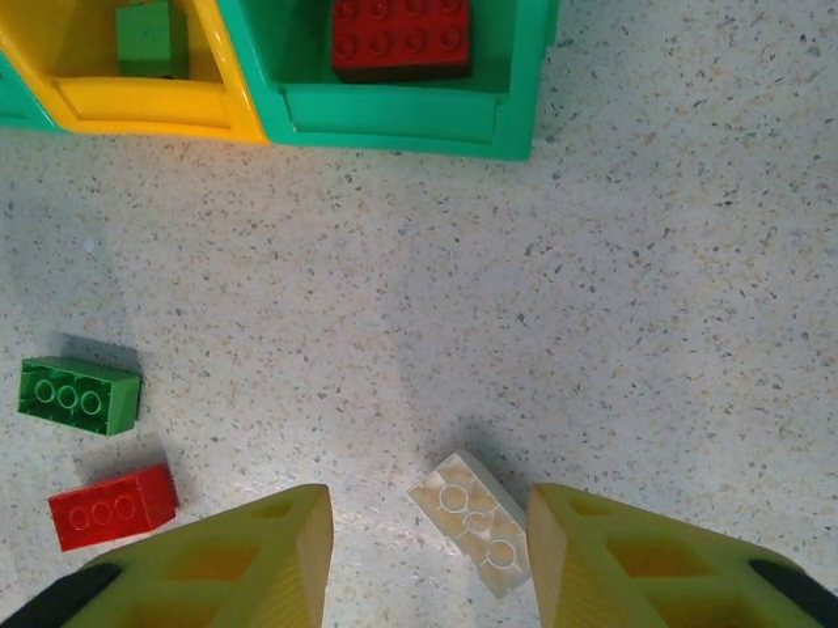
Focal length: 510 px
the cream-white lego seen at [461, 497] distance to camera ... 23.1 cm
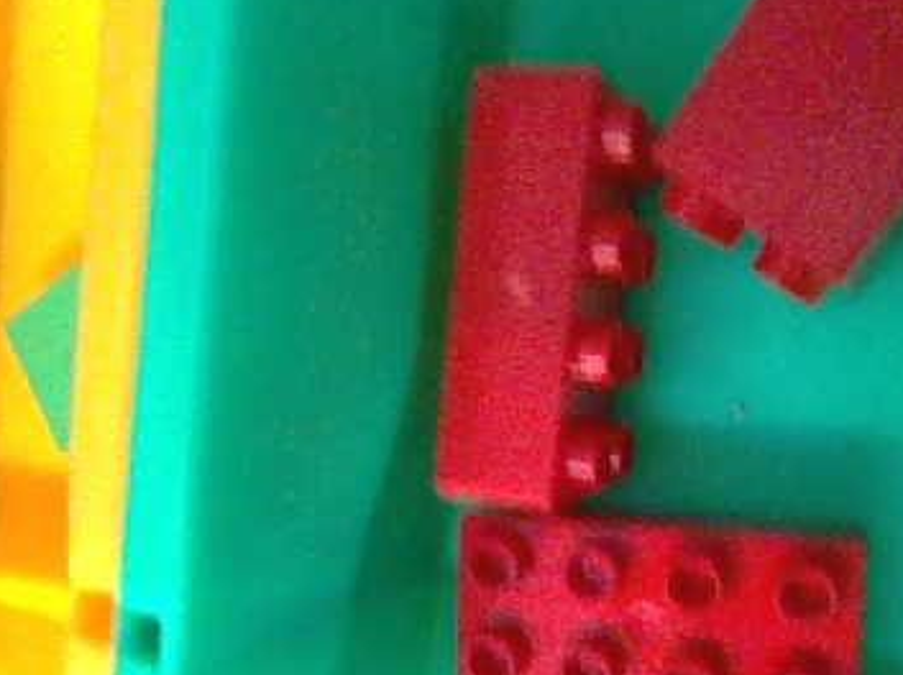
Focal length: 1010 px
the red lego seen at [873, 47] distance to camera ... 12.5 cm
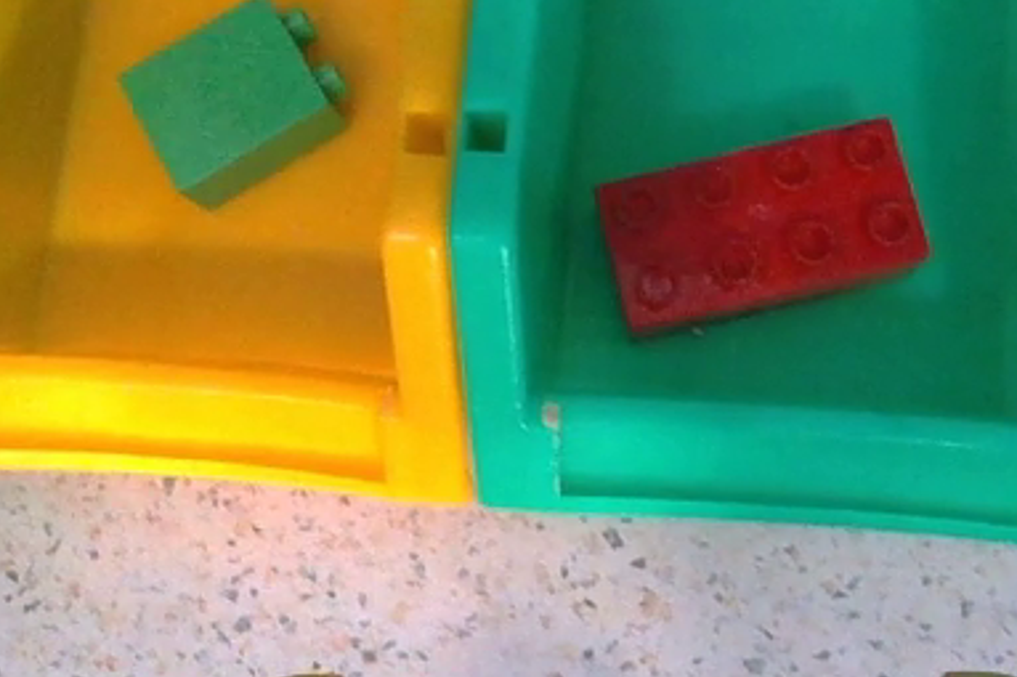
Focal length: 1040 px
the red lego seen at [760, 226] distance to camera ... 21.2 cm
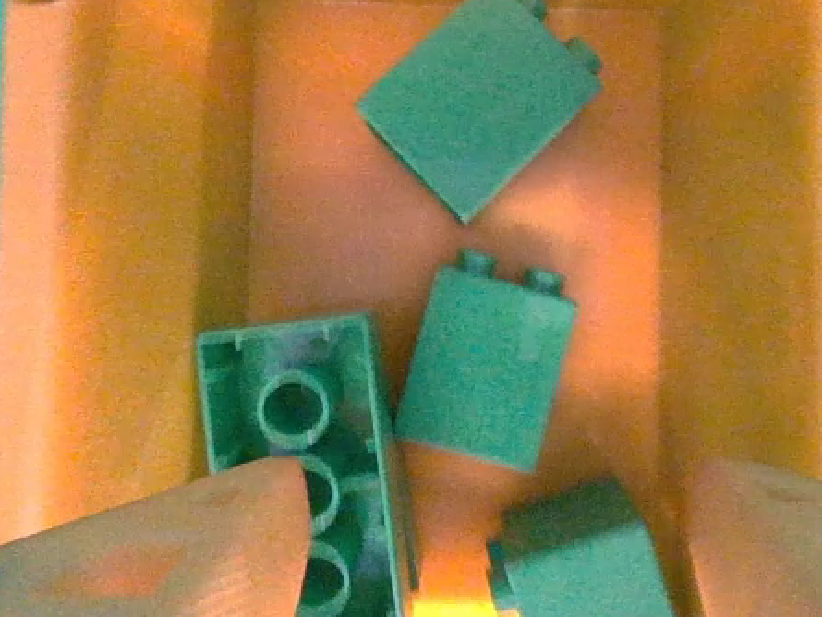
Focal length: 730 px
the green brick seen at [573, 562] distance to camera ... 13.9 cm
